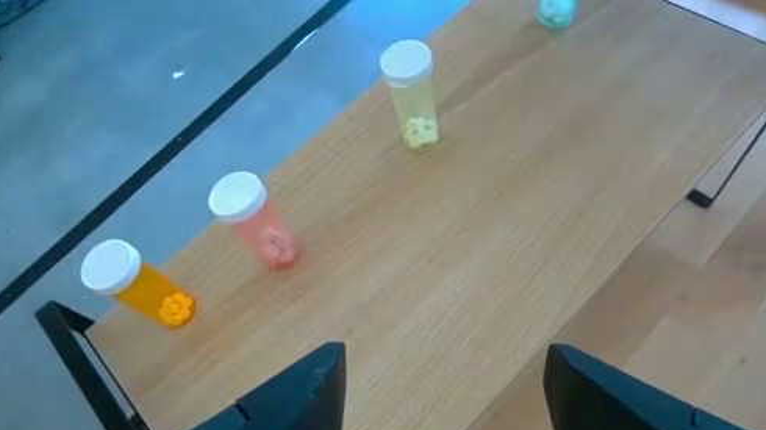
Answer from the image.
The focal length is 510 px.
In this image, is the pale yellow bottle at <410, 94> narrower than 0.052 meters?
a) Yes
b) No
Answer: a) Yes
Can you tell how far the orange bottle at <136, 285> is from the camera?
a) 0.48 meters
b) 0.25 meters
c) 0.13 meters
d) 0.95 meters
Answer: b) 0.25 meters
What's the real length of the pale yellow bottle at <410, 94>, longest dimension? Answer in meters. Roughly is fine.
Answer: 0.06 meters
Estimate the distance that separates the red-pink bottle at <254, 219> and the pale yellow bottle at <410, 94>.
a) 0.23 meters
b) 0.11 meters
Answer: b) 0.11 meters
